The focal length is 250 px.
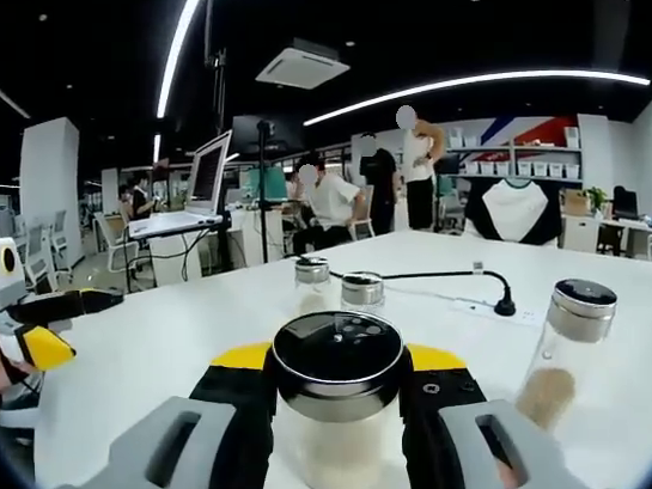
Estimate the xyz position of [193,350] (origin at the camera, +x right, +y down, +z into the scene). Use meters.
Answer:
(-0.166, 0.134, 0.265)

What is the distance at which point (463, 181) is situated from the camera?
4.444 meters

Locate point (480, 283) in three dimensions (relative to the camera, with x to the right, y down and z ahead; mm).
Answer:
(300, 81, 425)

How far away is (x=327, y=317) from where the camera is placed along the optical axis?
11.9cm

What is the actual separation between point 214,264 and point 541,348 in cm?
242.2

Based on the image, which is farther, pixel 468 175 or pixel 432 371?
pixel 468 175

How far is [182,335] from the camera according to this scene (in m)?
0.296

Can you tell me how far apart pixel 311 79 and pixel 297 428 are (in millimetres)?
3589

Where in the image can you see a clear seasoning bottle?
[337, 423]

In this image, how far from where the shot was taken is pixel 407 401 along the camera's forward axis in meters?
0.073

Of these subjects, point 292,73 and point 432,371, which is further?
point 292,73

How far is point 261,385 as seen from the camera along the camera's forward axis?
72 millimetres

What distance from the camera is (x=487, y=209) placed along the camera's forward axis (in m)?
0.957

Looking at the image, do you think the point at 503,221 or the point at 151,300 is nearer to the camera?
the point at 151,300

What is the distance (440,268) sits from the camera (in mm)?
544

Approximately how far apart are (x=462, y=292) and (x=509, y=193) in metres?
0.818

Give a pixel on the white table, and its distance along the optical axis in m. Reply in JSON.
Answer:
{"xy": [174, 329], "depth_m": 0.306}

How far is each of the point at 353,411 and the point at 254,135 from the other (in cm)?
205.6

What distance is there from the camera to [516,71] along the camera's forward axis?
76.53 inches
